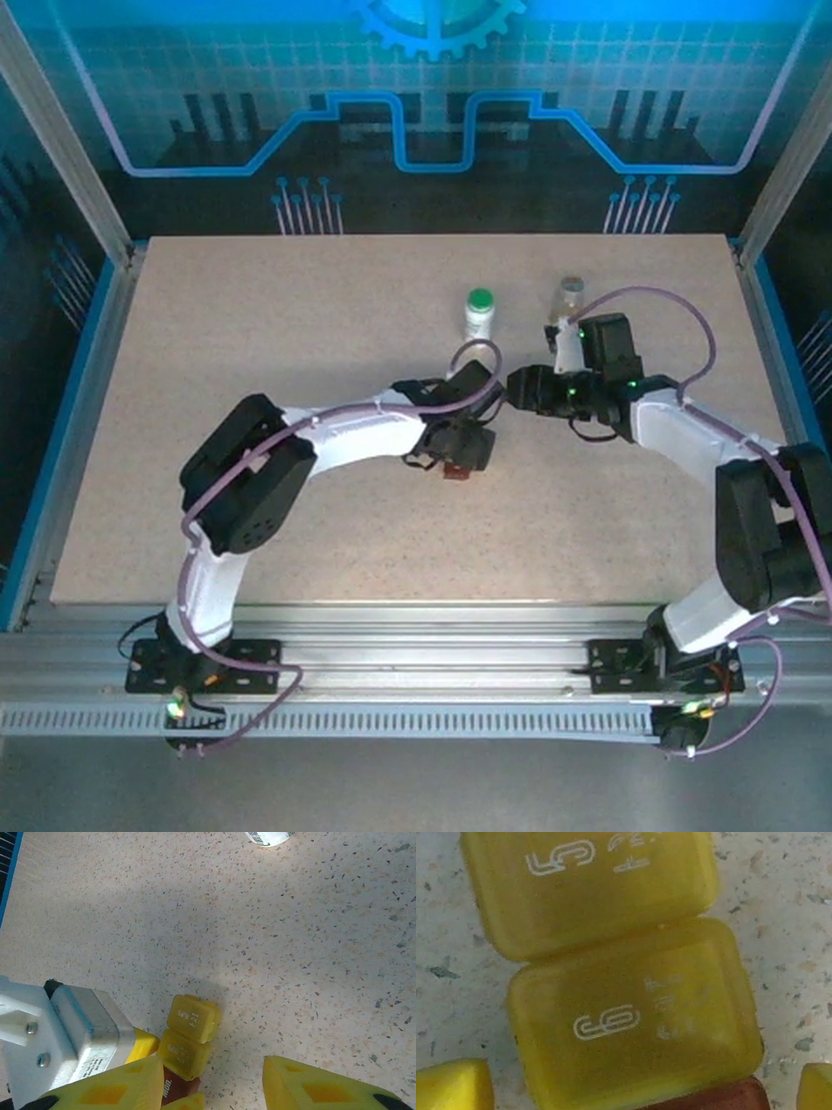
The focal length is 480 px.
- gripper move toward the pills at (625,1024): 0.003 metres to the left, 0.019 metres up, 0.004 metres back
